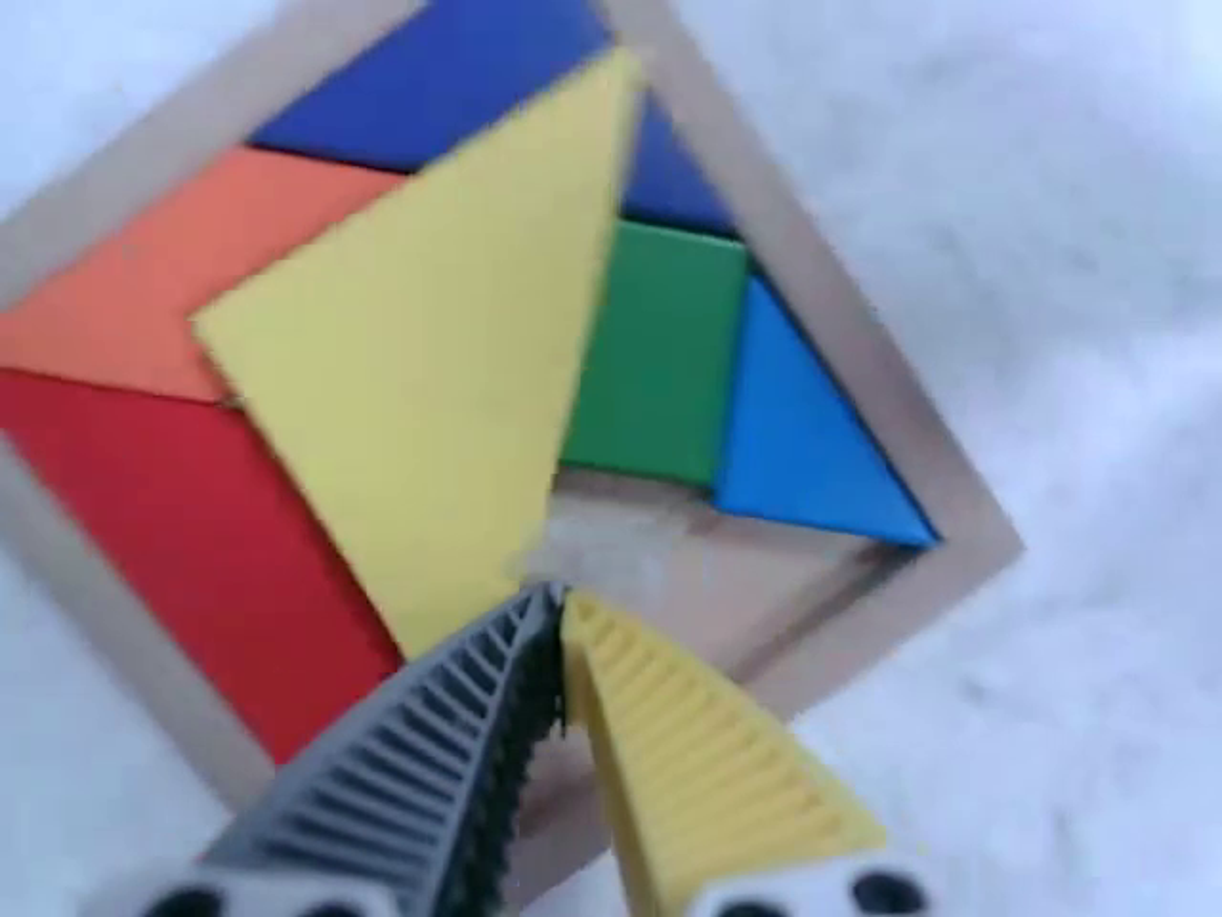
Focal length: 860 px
Prompt: Please say whether the yellow triangle at (x=401, y=358) appears left or right of the red triangle at (x=172, y=482) in the photo.
Response: Right.

Prompt: Relative position in the image: is the yellow triangle at (x=401, y=358) right or left of the green square?
Response: Left.

Prompt: is the green square too wide for a gripper opening of 1 centimetre? Write 1 for yes and 0 for no.
Response: 1

